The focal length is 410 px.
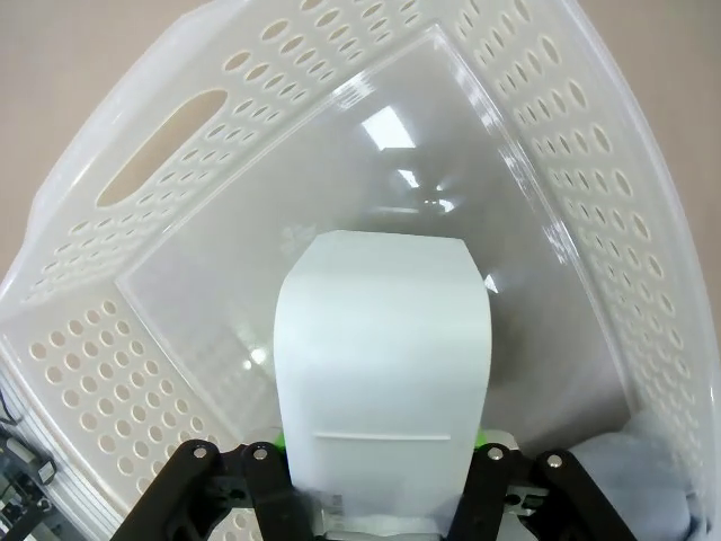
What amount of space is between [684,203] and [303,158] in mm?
151

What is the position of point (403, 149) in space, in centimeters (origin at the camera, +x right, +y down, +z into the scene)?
(1.8, -4.8, 14.2)

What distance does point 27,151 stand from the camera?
0.20 m

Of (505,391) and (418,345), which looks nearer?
(418,345)

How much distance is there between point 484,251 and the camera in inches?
5.75

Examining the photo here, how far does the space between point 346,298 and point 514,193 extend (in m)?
0.09

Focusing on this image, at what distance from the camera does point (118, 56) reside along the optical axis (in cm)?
16.1

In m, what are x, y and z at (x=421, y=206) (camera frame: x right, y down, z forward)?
(0.025, -0.028, 0.147)

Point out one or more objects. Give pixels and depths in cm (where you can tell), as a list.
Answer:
- white box (383, 339): 7.7 cm
- basket (170, 169)

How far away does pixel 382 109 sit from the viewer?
14.0 cm

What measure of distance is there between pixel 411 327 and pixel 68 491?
0.72 meters

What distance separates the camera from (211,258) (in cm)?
17.8

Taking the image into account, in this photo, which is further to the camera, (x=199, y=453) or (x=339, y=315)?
(x=199, y=453)

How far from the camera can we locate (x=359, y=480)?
87 millimetres

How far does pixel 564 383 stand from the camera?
0.15 metres

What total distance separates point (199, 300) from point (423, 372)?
0.14 meters

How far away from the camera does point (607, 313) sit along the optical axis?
139mm

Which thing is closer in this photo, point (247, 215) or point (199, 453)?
point (199, 453)
